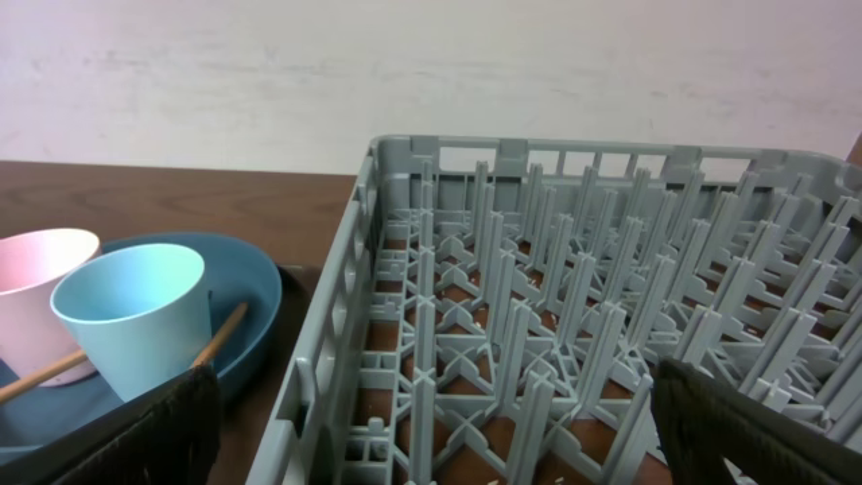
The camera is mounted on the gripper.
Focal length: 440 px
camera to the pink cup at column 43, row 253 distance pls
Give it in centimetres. Maybe 29.3 cm.
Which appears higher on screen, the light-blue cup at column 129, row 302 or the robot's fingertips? The light-blue cup at column 129, row 302 is higher in the picture.
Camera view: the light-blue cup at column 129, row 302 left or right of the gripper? left
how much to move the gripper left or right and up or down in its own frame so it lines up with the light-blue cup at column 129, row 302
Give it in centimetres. The gripper should go 19.4 cm left and 8.2 cm down.
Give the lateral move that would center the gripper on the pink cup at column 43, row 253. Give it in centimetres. Should be 26.1 cm left.
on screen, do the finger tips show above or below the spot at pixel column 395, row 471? In the picture, the finger tips are above the spot at pixel column 395, row 471.
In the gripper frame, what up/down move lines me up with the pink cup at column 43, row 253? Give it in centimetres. The gripper's vertical error to the pink cup at column 43, row 253, expressed in its own frame, is 5.9 cm down.
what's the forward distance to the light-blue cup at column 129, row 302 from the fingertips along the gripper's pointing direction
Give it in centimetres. Estimated 16.6 cm.
